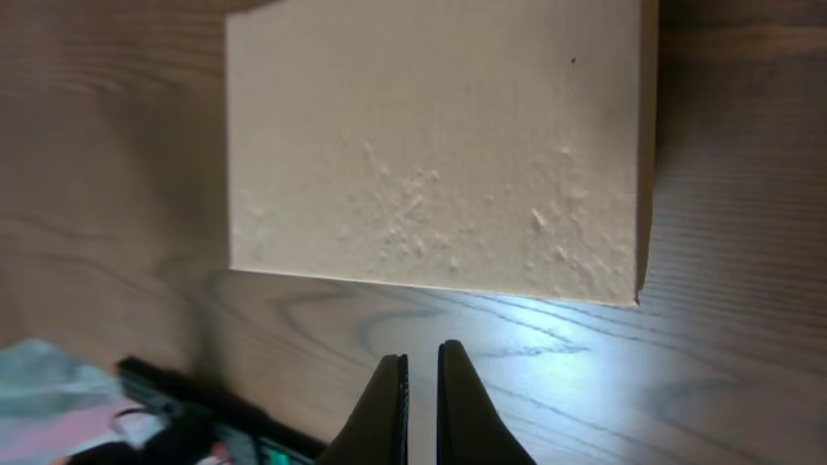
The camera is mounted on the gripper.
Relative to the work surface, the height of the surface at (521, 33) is 10 centimeters.
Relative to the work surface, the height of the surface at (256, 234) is 13 centimeters.
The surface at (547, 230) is 12 centimeters above the work surface.
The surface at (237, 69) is 10 centimeters above the work surface.
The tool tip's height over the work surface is 20 centimeters.
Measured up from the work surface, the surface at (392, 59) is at 10 centimeters.
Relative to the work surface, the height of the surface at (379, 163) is 11 centimeters.
